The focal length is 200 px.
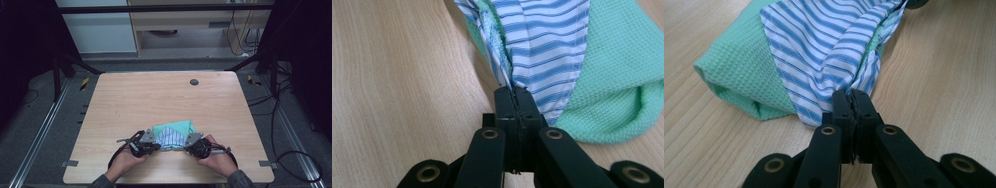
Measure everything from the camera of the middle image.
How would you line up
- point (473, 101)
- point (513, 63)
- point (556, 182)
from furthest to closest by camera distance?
point (473, 101) > point (513, 63) > point (556, 182)

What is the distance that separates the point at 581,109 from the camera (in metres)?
0.13

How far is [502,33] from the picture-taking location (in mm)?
99

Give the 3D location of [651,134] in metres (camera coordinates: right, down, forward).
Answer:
(0.106, 0.028, 0.137)

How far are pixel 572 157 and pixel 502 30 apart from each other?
6.7cm

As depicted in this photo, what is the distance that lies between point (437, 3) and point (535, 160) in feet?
0.41

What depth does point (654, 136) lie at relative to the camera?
0.450 ft

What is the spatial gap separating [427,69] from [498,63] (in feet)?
0.17

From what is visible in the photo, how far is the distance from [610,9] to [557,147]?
0.424 ft

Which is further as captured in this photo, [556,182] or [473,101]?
[473,101]

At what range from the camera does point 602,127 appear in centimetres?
12.8

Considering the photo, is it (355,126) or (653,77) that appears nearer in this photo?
(355,126)

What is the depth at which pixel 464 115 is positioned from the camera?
4.66 inches

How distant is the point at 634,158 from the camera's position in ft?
0.42

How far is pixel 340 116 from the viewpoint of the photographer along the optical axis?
0.11 m

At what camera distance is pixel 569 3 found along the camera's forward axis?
0.402 ft

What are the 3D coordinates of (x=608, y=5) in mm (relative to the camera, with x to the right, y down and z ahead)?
(81, -65, 143)

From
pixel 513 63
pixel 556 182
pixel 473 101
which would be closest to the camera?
pixel 556 182

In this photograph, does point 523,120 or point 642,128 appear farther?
point 642,128

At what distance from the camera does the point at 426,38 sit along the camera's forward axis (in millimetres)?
128

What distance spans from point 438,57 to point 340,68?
5.7 cm

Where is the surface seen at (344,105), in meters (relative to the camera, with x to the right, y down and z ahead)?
(-0.088, 0.006, 0.108)

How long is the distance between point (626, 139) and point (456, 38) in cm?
13.2
